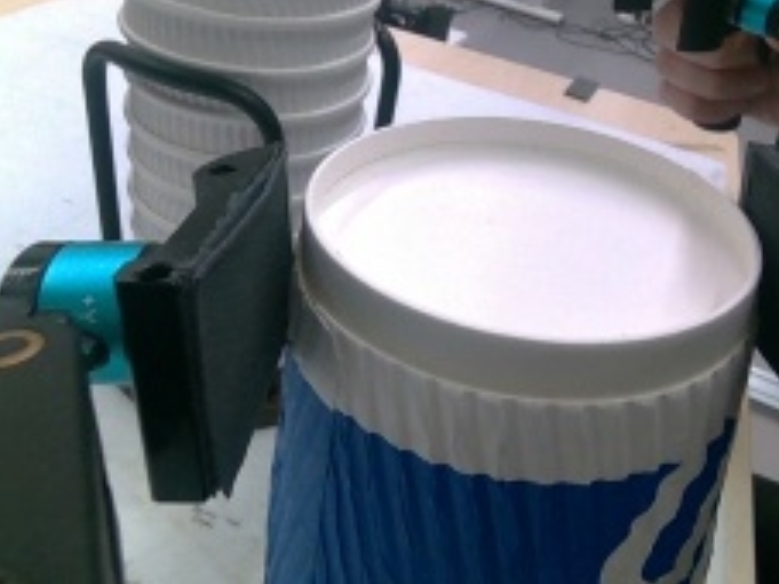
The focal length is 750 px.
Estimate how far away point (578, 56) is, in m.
2.596
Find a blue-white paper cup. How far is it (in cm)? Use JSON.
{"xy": [516, 365], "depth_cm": 7.2}
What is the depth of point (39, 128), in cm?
40.3
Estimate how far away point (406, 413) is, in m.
0.076
